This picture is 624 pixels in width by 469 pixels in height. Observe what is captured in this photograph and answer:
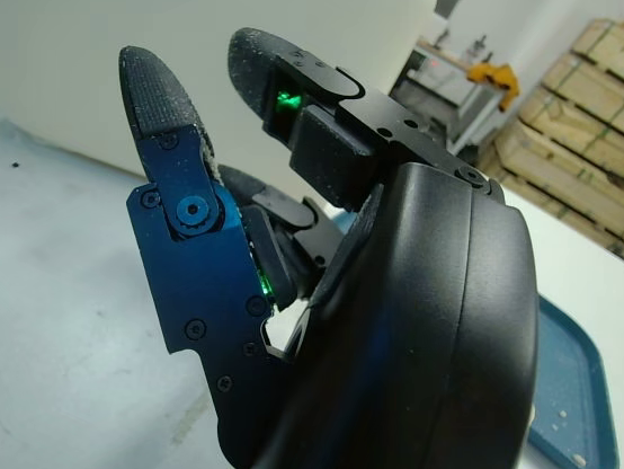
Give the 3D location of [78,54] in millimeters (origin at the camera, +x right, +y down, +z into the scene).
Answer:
(-150, -115, 210)

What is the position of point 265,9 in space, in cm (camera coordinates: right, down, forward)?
(-2.6, -12.2, 18.5)

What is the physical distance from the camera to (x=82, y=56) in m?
0.211

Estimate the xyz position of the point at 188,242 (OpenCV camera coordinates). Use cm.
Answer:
(-2.6, 0.2, 7.1)

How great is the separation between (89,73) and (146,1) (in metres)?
0.065

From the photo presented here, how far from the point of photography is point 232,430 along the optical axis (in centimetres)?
6.8

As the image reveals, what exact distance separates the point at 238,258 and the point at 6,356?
0.164m

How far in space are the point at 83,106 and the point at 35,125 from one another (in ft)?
0.154

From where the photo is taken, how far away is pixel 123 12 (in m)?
0.195

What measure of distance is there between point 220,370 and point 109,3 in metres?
0.227

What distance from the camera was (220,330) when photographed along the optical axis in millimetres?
70

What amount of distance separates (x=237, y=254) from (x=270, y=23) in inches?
6.62

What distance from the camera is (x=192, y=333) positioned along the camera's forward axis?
69 millimetres

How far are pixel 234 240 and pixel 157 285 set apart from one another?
1.9 cm

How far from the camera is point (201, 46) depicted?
0.200m

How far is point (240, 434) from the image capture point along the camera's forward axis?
6.8 centimetres

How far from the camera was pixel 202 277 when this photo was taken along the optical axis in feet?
0.231

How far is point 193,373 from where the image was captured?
0.589 feet
